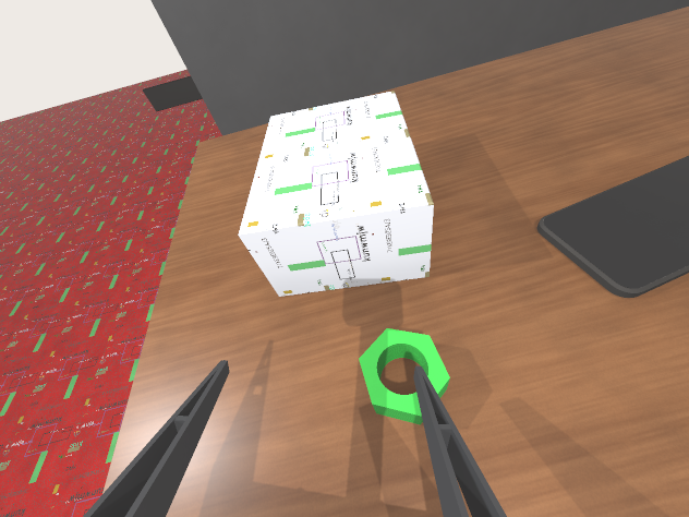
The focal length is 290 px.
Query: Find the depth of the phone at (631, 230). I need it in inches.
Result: 7.2 in
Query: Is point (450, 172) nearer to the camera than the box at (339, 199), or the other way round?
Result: the box at (339, 199)
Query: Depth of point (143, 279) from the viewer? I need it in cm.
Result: 144.9 cm
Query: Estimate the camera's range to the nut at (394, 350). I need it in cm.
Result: 15.9 cm
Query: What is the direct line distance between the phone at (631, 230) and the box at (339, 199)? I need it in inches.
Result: 7.2 in
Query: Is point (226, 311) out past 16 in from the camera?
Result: no
